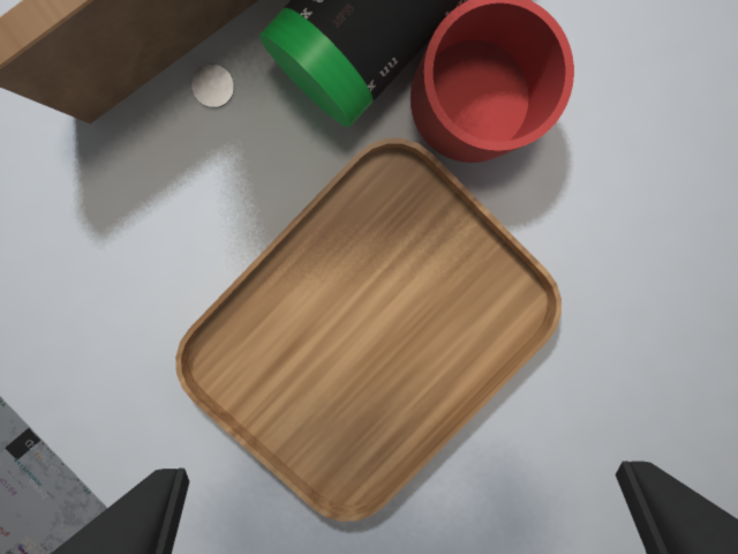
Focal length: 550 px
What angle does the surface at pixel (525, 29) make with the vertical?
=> 0 degrees
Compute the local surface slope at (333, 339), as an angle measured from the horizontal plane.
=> 0 degrees
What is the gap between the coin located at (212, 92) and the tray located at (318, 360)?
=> 0.063 m
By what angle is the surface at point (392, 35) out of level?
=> 40 degrees
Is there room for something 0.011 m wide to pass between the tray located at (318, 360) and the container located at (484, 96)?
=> no
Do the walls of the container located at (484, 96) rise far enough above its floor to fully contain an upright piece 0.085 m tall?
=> no
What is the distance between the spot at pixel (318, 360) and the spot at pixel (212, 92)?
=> 0.143 m
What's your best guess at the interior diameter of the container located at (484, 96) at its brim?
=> 0.056 m
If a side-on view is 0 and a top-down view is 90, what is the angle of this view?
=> 84 degrees
